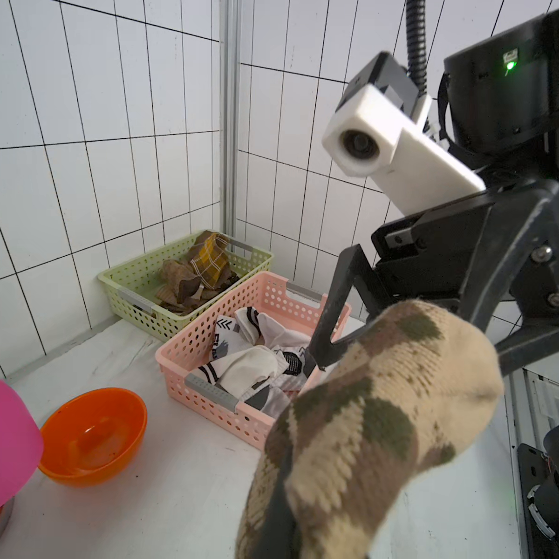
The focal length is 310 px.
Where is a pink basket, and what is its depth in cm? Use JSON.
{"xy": [262, 294], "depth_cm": 68.1}
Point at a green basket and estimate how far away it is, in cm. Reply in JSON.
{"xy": [140, 278], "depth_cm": 66.3}
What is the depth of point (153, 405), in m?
0.461
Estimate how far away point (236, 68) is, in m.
0.684
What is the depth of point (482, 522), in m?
0.397
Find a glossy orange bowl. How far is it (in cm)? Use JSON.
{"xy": [94, 432], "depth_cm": 39.7}
